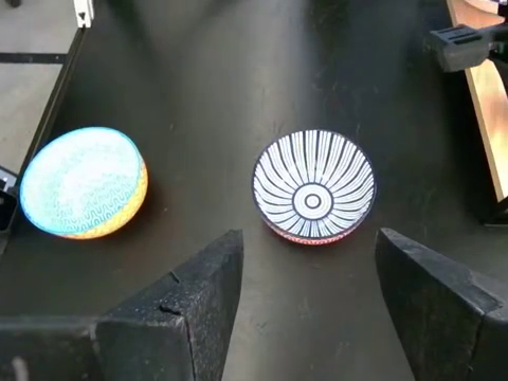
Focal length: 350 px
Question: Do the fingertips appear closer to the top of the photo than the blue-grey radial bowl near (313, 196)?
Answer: No.

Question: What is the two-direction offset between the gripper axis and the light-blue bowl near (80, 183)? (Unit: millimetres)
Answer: Go 233 millimetres left and 69 millimetres down.

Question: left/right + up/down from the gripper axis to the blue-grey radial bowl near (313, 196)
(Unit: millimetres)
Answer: Move 22 millimetres right and 83 millimetres down.

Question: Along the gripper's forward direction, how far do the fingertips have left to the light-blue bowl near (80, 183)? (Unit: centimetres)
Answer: Approx. 26 centimetres.

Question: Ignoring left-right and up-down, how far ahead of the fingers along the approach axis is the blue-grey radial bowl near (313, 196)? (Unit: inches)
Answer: About 10 inches along the axis.

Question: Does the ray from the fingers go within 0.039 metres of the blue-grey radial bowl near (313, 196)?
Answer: no

